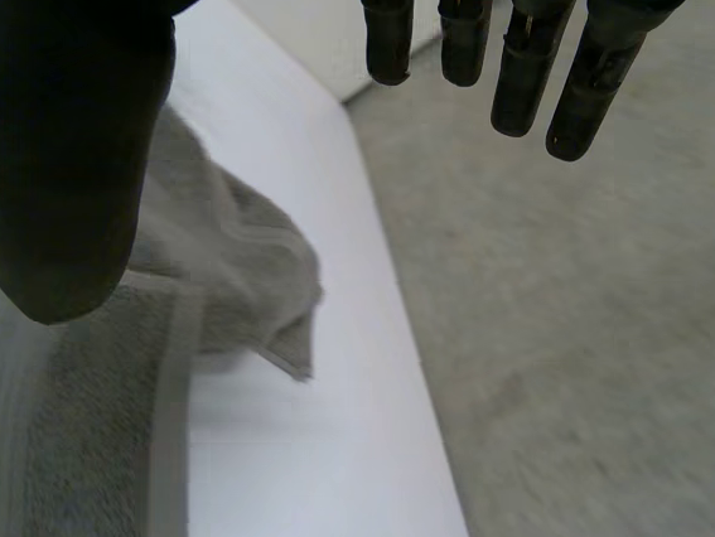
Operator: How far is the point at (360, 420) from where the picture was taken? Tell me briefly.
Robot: The point at (360, 420) sits about 50.5 centimetres away.
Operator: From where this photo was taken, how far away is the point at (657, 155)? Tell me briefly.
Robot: I'd estimate 58.5 centimetres.
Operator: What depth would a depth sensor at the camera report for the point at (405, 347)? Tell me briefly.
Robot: Depth: 66.5 centimetres.
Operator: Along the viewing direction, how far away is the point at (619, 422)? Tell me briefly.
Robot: It's roughly 52.4 centimetres from the lens.
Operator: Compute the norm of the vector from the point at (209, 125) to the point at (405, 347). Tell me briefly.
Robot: Roughly 36.6 centimetres in a straight line.
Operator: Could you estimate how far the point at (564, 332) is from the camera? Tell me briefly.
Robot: It's about 58.6 centimetres away.
